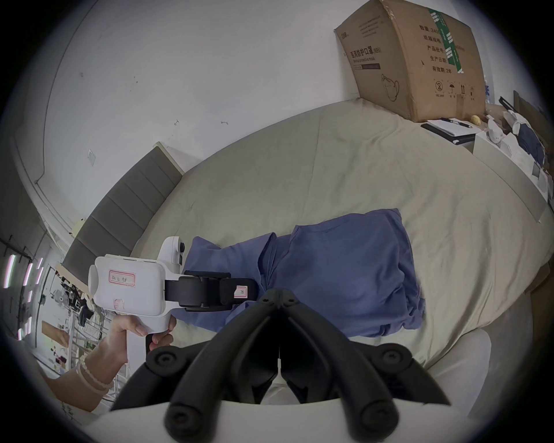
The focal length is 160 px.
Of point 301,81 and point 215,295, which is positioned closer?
point 215,295

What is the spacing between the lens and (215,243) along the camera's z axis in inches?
15.10

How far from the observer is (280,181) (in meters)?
0.432

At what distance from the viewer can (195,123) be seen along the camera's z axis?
968mm

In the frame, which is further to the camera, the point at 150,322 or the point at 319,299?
the point at 319,299

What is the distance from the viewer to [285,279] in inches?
9.50

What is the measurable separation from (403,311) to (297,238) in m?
0.195

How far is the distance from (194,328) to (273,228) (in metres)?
0.257

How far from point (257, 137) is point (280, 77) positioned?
0.428 m

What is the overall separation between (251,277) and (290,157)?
0.400 metres

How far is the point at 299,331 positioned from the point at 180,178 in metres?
1.470

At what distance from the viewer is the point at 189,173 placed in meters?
1.136

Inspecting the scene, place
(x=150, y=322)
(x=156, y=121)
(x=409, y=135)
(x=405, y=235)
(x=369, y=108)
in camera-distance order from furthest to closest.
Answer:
(x=156, y=121) → (x=369, y=108) → (x=409, y=135) → (x=405, y=235) → (x=150, y=322)

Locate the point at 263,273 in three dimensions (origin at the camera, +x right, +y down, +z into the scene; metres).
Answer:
(-0.021, 0.083, 0.258)

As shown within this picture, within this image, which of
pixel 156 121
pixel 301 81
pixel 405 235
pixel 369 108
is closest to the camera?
pixel 405 235

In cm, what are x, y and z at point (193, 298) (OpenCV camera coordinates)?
(-9.0, 8.2, 15.1)

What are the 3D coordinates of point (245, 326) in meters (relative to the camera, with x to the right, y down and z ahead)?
(-0.014, 0.048, 0.065)

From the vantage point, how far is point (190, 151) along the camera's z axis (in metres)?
1.138

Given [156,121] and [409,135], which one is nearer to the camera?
[409,135]

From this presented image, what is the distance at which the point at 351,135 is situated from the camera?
450 millimetres

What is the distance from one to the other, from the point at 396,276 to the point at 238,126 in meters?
1.191

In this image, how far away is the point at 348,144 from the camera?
41.9 centimetres

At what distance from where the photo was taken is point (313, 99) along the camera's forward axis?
84.0 centimetres
